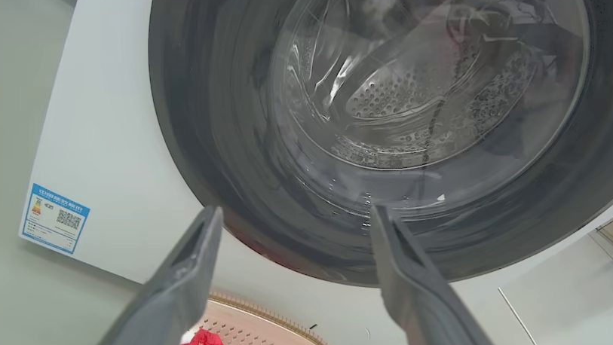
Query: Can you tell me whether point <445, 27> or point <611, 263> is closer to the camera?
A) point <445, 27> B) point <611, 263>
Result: A
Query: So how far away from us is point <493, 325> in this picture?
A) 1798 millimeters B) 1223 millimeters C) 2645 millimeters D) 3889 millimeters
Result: B
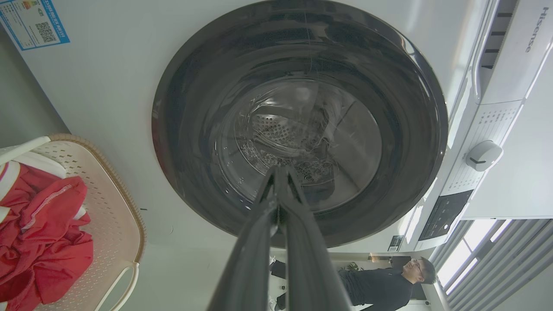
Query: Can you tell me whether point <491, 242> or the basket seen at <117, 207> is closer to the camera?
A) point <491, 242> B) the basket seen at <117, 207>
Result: B
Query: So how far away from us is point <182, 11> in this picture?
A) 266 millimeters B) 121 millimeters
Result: A
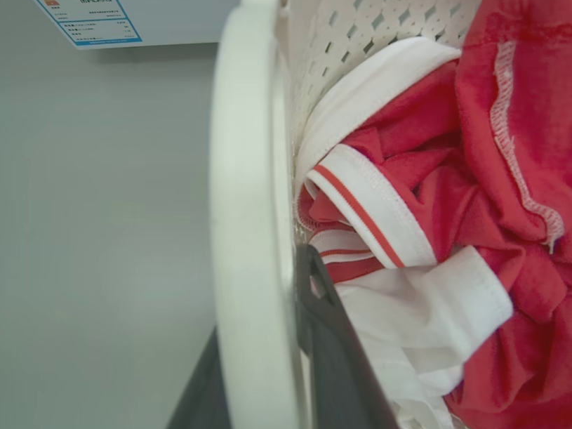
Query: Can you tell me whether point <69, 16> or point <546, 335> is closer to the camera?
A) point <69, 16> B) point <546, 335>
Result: B
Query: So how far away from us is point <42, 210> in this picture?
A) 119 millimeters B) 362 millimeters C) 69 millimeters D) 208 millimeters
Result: B
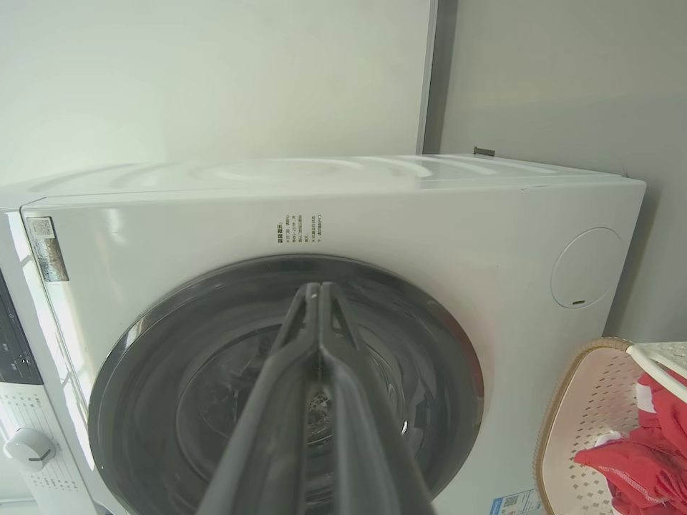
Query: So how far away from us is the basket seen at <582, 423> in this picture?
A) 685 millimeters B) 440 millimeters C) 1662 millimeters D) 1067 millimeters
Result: B
